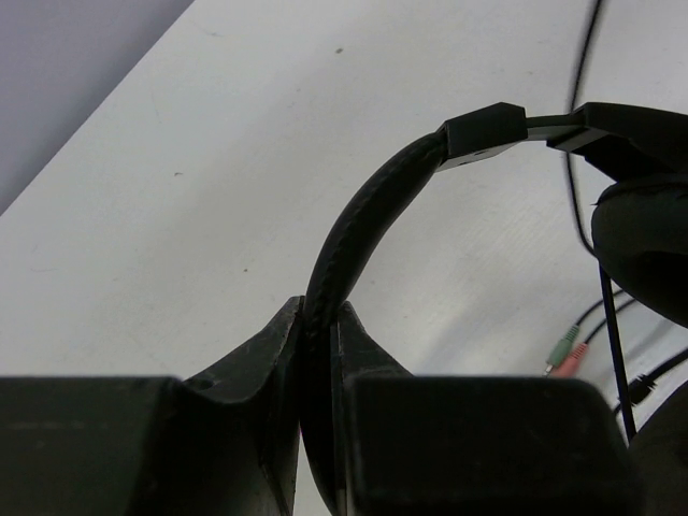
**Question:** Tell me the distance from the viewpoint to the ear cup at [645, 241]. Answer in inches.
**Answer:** 5.1

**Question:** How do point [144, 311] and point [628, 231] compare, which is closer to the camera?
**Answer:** point [628, 231]

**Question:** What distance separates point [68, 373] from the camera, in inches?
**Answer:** 16.3

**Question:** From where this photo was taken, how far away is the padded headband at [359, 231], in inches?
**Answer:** 4.7

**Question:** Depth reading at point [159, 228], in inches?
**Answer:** 16.8

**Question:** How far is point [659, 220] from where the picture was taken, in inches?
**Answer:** 4.9

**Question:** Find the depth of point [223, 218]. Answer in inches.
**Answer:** 16.0

